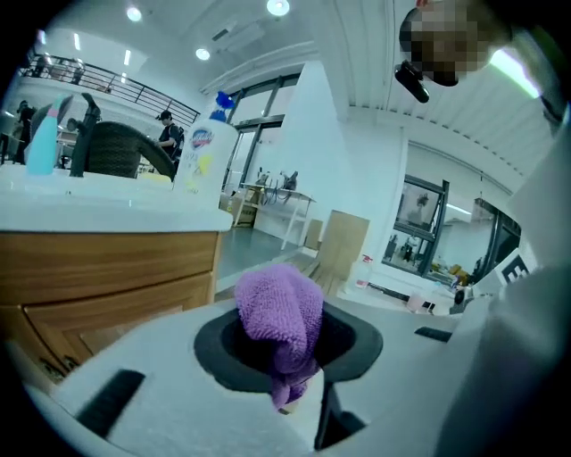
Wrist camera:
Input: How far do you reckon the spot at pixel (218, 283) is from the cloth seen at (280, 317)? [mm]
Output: 851 millimetres
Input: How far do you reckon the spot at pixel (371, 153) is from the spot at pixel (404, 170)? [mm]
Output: 585 millimetres
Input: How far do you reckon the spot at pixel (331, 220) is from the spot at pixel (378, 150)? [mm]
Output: 1426 millimetres
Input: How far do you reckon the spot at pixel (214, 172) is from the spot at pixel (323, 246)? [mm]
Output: 2124 millimetres
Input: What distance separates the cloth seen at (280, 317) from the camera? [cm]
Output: 5.9 centimetres
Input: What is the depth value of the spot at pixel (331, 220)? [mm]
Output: 2114 millimetres
